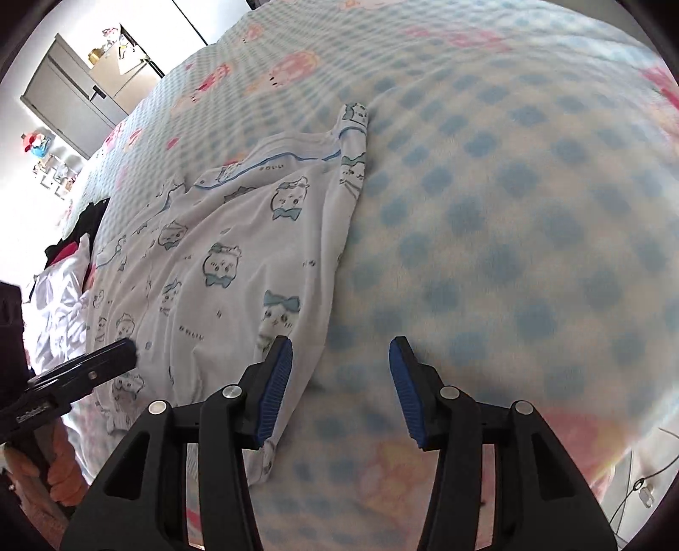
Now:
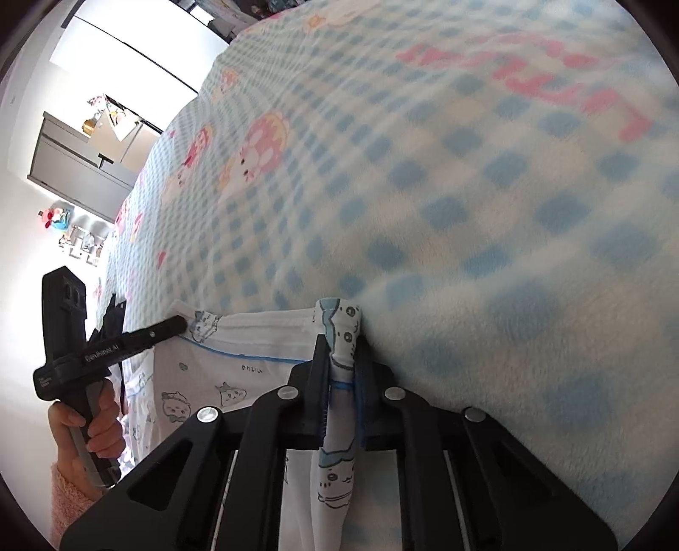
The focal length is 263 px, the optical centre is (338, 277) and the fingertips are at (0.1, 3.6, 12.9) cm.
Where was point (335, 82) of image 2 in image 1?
[359, 39]
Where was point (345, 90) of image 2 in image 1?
[366, 42]
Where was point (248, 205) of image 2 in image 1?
[278, 96]
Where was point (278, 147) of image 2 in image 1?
[308, 68]
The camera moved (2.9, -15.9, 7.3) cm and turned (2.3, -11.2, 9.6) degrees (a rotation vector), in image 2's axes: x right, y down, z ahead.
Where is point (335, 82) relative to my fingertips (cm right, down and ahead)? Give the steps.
In image 1: (359, 39)
Lens distortion: too large to triangulate
Depth by eye ≈ 20.3 cm
Right of the camera ≈ -0.2 cm
Down from the camera ≈ -18.9 cm
From the fingertips = (right, down, depth) - fingertips = (-0.2, -18.9, 20.3) - (0.1, 3.6, 12.9) = (-0.3, -22.5, 7.4) cm
Between the fingers? no
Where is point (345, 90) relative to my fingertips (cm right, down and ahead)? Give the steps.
In image 1: (366, 42)
Lens distortion: too large to triangulate
Depth by eye ≈ 18.8 cm
Right of the camera ≈ 0.6 cm
Down from the camera ≈ -16.5 cm
From the fingertips = (right, down, depth) - fingertips = (0.6, -16.5, 18.8) - (0.1, 3.6, 12.9) = (0.5, -20.1, 5.9) cm
Between the fingers? no
